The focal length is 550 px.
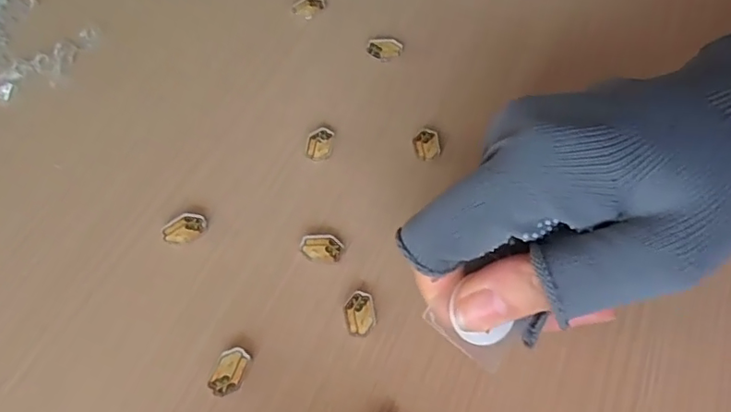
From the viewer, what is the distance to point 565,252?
158 millimetres

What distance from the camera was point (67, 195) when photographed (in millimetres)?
221

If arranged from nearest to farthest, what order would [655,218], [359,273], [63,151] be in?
[655,218] < [359,273] < [63,151]

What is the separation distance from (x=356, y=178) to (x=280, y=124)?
0.145 feet

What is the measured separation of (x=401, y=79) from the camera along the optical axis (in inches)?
10.10

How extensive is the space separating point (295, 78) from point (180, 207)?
7.9 cm

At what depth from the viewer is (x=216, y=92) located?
9.93 inches

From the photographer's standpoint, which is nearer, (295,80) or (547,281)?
(547,281)

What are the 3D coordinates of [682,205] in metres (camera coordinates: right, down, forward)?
(0.086, 0.000, 0.149)

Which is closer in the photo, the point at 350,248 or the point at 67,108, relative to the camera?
the point at 350,248

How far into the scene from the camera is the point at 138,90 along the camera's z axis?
251mm

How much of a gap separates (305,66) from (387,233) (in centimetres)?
9.4

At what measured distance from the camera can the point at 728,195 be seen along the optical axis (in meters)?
0.15

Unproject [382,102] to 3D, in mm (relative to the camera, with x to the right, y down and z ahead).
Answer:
(8, -47, 248)

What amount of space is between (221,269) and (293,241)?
2.9 centimetres

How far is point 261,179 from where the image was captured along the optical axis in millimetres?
227

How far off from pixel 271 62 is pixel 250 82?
1.5 cm

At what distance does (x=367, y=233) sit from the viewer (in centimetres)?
21.6

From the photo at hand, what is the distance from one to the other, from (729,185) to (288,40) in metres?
0.20

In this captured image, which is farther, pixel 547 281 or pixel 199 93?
pixel 199 93

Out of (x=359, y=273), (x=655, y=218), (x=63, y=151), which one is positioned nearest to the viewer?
(x=655, y=218)

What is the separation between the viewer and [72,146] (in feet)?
0.76

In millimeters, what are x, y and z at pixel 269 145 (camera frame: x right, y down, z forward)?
(-41, -26, 236)
